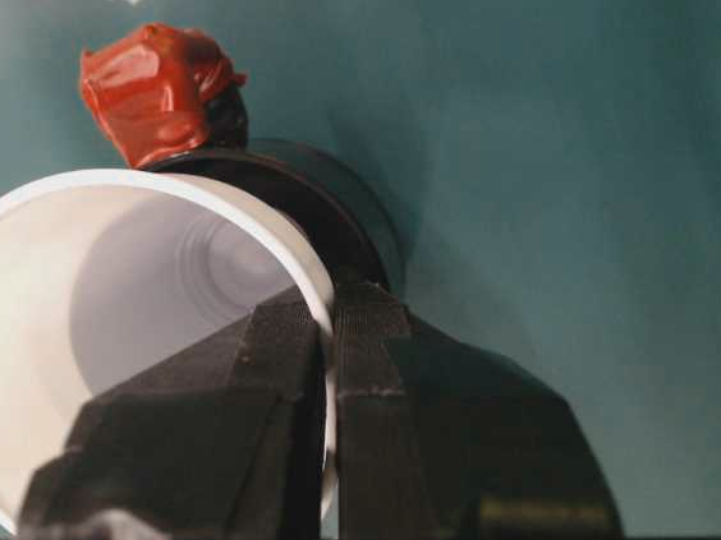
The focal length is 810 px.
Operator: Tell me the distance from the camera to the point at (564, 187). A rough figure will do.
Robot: 22 centimetres
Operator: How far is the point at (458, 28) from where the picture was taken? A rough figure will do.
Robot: 22 centimetres
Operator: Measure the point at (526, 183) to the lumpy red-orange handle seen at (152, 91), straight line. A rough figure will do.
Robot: 11 centimetres
